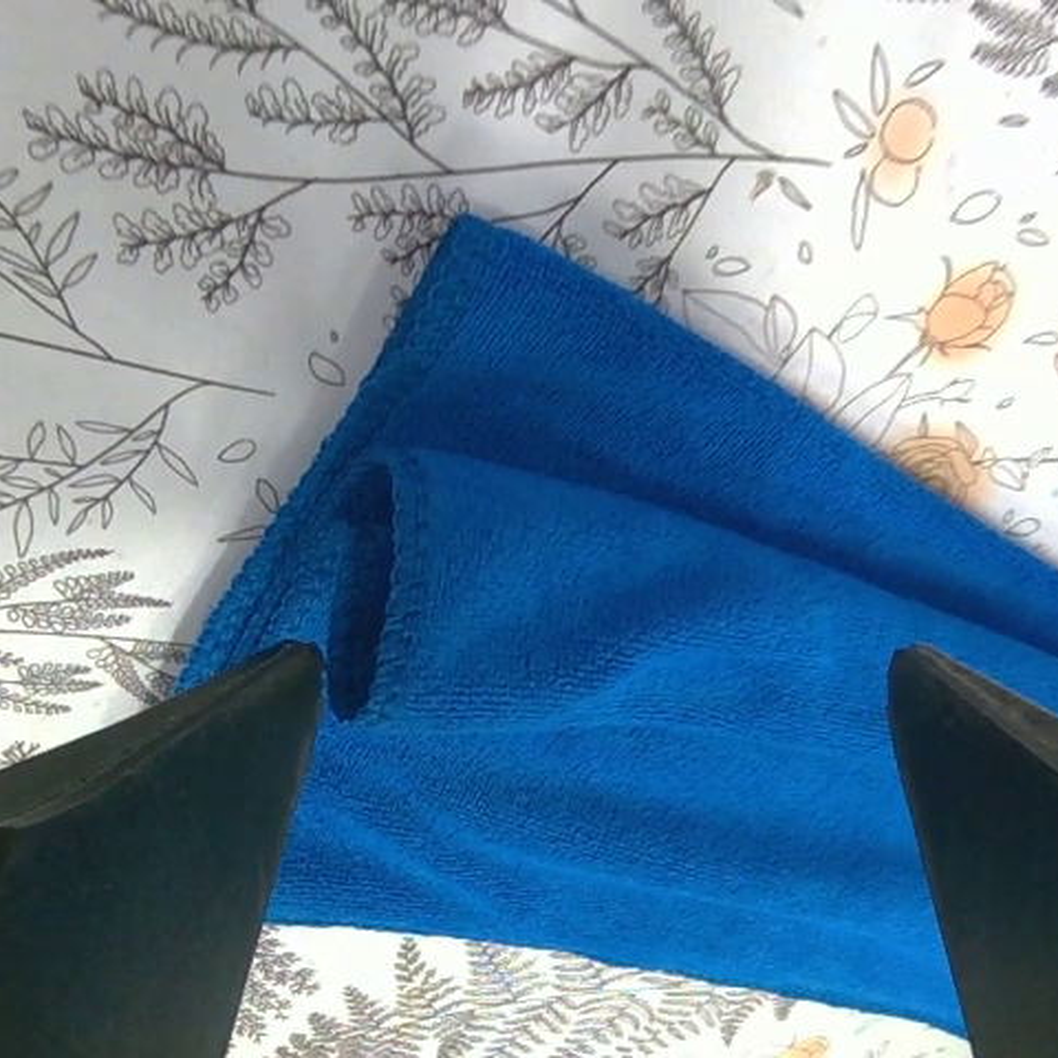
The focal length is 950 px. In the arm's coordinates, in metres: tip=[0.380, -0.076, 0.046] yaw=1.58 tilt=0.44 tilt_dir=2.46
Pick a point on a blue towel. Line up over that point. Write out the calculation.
Blue towel: pixel (611, 571)
Spot straight below the gripper: (577, 606)
Offset right in the picture ≈ 0.007 m
Offset up in the picture ≈ 0.003 m
Picture right, in the arm's axes = (cos(yaw), sin(yaw)) = (cos(1.58), sin(1.58)) = (-0.009, 1.000)
Picture up, in the arm's axes = (-sin(yaw), cos(yaw)) = (-1.000, -0.009)
Move = offset right × picture right + offset up × picture up = 0.007 × (-0.009, 1.000) + 0.003 × (-1.000, -0.009) = (-0.003, 0.007) m
Target = tip + move = (0.380, -0.076) + (-0.003, 0.007) = (0.377, -0.069) m
Distance to move = √((-0.003)² + 0.007²) = 0.008 m
Lined up already (within 0.02 m)? 0.008 < 0.02, so yes
